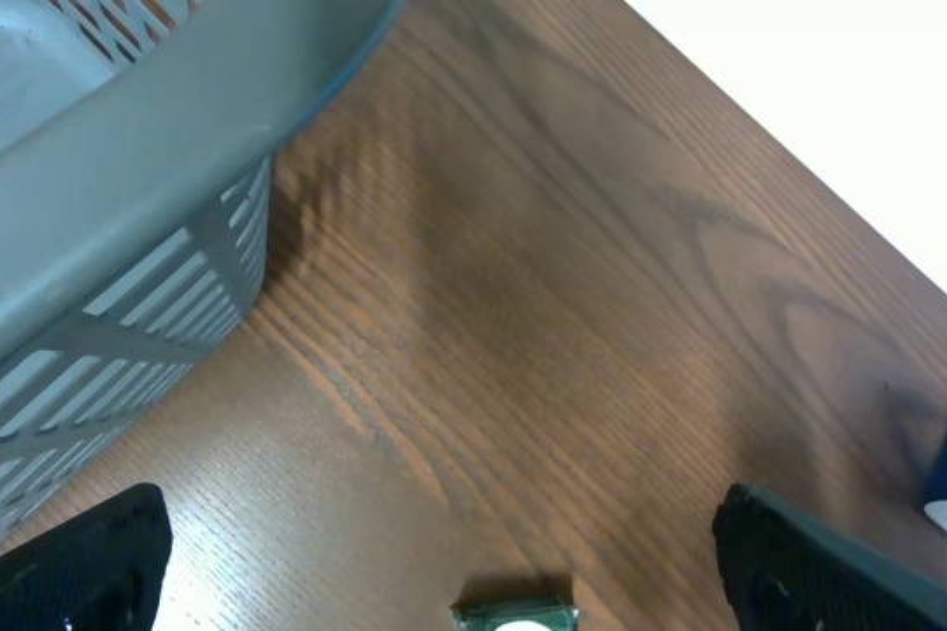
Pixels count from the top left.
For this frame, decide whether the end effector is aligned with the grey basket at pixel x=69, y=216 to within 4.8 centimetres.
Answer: No.
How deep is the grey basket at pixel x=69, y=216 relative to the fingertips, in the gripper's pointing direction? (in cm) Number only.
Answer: 0.7
